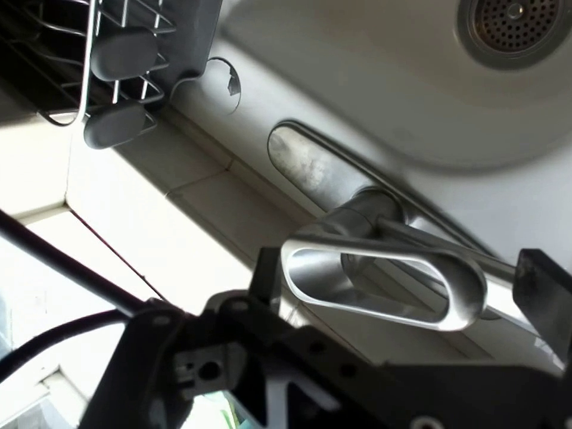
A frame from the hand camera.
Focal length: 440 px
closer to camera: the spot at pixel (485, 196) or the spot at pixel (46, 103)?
The spot at pixel (485, 196).
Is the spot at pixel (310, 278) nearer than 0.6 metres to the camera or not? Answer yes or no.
Yes.
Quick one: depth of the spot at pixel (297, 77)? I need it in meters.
0.385 metres.
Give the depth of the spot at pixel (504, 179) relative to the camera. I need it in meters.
0.304 metres.
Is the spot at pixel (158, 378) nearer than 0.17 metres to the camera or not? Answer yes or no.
Yes.
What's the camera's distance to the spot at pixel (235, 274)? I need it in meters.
0.372 metres.
